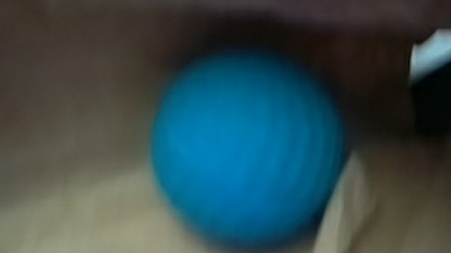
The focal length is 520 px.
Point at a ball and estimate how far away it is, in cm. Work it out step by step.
Pixel: (246, 143)
Edge pixels: (205, 236), (285, 61)
Size in the image = √((285 - 205)² + (236 - 61)²) = 192 px
Real size ≈ 3.7 cm
Depth = focal length × real size / size in the image = 520 × 3.7 / 192 = 10.0 cm
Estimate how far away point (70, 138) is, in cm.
12.4
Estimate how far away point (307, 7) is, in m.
0.084
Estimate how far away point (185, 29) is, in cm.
10.6
